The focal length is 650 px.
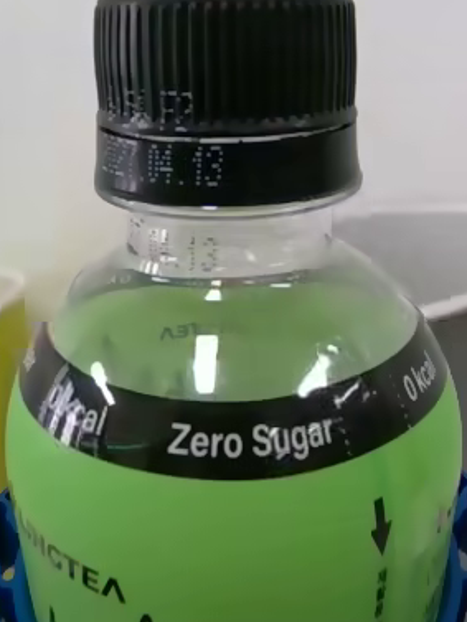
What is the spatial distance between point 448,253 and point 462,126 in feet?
0.254

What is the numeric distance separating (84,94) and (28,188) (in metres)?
0.076

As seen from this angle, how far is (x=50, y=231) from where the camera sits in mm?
437

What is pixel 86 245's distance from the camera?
436 mm

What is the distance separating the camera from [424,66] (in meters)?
0.361

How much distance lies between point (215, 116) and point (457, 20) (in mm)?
328

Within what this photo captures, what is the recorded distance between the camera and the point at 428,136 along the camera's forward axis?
1.232 feet

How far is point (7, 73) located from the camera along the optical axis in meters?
0.401

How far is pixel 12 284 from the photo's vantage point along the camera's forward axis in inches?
16.25

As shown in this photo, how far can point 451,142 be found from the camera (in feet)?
1.230

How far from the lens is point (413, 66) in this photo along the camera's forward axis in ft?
1.187

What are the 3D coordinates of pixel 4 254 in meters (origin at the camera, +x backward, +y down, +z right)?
(-0.449, -0.040, -0.160)

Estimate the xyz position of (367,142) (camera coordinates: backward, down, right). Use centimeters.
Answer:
(-38.2, -10.2, 8.1)

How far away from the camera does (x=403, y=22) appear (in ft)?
1.159

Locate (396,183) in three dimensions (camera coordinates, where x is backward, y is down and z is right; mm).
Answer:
(-389, -78, 100)
